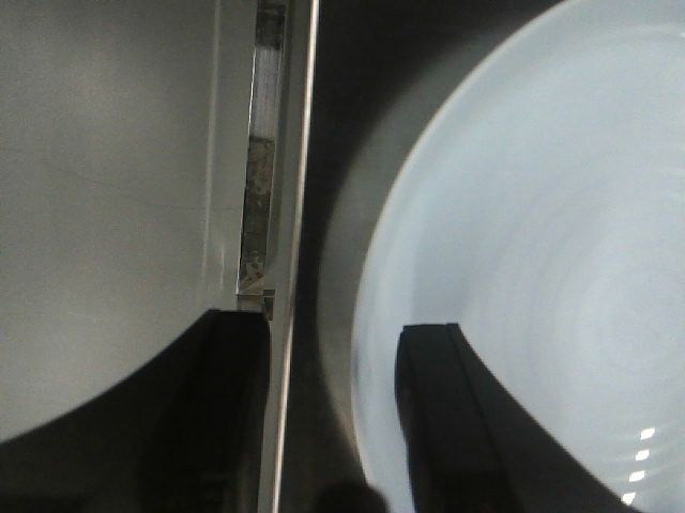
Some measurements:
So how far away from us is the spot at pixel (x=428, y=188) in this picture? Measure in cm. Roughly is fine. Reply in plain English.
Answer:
The spot at pixel (x=428, y=188) lies at roughly 14 cm from the camera.
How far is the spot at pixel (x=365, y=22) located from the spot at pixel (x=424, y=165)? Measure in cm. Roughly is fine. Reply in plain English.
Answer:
In the real scene, the spot at pixel (x=365, y=22) and the spot at pixel (x=424, y=165) are separated by 4 cm, point to point.
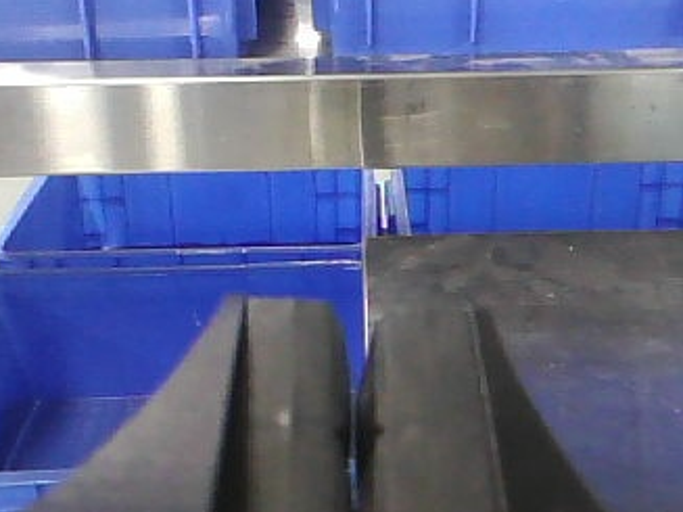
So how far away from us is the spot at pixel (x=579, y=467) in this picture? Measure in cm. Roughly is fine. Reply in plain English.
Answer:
The spot at pixel (x=579, y=467) lies at roughly 45 cm from the camera.
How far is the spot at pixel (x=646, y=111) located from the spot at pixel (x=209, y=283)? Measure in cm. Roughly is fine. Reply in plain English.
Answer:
In the real scene, the spot at pixel (x=646, y=111) and the spot at pixel (x=209, y=283) are separated by 61 cm, point to point.
